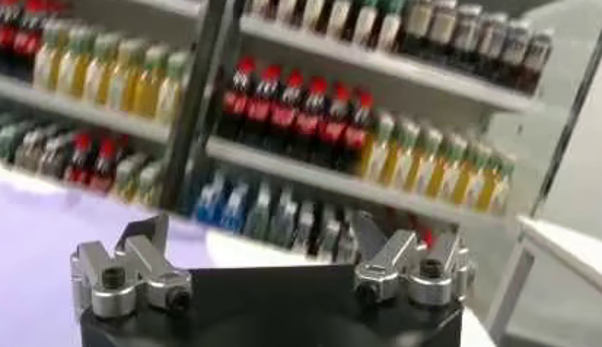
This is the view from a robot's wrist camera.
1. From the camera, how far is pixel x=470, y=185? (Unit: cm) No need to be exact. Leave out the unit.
142
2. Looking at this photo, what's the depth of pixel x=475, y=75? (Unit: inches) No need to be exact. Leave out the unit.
55
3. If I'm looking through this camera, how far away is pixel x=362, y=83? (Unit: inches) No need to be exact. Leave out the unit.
65
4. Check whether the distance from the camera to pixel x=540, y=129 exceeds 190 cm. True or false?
False
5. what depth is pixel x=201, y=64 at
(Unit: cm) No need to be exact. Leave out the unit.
122
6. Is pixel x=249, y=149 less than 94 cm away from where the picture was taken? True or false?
False
